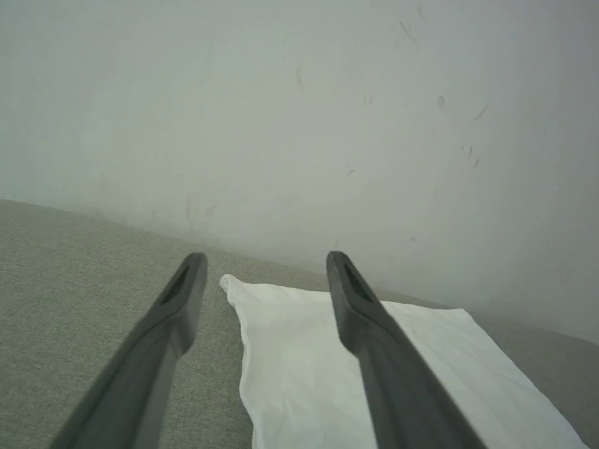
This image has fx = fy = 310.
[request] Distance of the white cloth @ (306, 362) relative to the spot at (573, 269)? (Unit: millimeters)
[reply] Approximately 595 mm.
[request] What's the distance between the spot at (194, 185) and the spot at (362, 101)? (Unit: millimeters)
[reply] roughly 286 mm
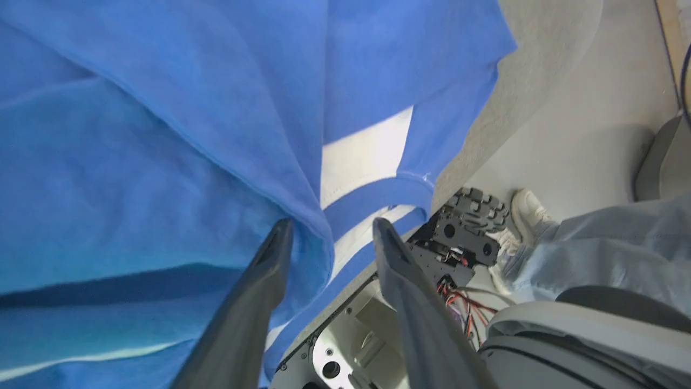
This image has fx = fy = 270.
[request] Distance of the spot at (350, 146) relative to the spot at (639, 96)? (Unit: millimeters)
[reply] Approximately 1413 mm.
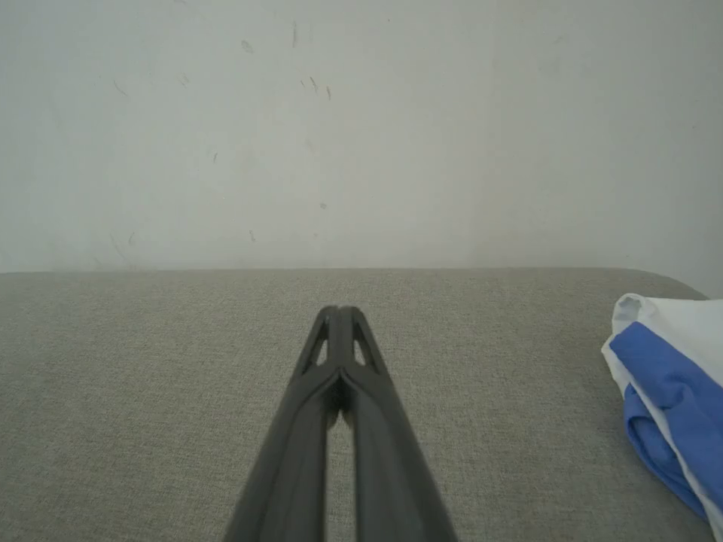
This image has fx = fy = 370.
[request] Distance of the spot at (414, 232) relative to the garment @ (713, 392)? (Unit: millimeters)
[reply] Approximately 393 mm.
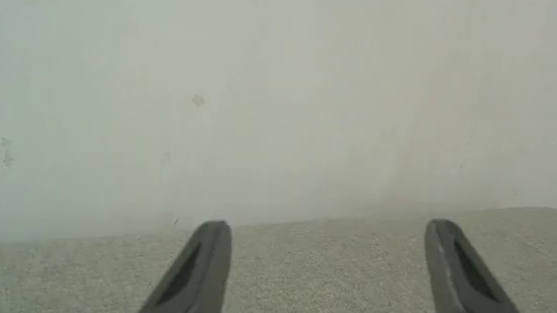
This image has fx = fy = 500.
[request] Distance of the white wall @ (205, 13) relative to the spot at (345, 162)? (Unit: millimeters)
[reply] Approximately 189 mm.
